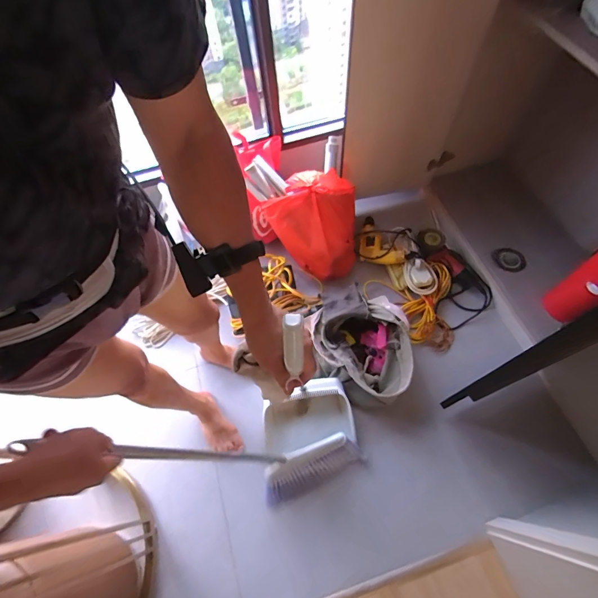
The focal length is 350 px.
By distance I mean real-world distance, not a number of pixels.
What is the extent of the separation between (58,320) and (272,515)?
850 mm

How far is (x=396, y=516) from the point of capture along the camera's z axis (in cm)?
97.1

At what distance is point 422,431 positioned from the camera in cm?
109.9

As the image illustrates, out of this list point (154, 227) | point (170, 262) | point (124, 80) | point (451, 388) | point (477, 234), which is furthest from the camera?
point (477, 234)

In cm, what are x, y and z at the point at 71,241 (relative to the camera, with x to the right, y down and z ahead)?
(-19.3, -4.9, 29.7)

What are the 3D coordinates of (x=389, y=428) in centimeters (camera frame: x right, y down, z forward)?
(28.5, 40.5, 109.1)

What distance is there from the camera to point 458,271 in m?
1.216

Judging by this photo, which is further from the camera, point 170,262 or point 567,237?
point 567,237

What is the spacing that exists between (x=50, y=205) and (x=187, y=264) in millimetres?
194

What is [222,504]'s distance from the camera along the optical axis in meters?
1.007

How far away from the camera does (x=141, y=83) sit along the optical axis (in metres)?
0.275

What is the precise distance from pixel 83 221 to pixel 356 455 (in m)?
0.976

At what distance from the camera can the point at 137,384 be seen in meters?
0.731

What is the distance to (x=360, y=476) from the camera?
1.019m

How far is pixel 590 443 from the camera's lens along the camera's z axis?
1.003 meters

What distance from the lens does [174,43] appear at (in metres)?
0.266

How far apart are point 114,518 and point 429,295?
1.182 m

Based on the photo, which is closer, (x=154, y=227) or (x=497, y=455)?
(x=154, y=227)

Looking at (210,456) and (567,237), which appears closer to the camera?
(210,456)

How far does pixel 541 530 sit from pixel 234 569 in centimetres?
76.3

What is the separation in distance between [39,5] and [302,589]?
3.790ft

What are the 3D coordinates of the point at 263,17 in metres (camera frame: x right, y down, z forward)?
(-0.094, -0.753, 0.933)

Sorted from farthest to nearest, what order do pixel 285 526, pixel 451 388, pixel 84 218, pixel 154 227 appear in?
pixel 451 388
pixel 285 526
pixel 154 227
pixel 84 218
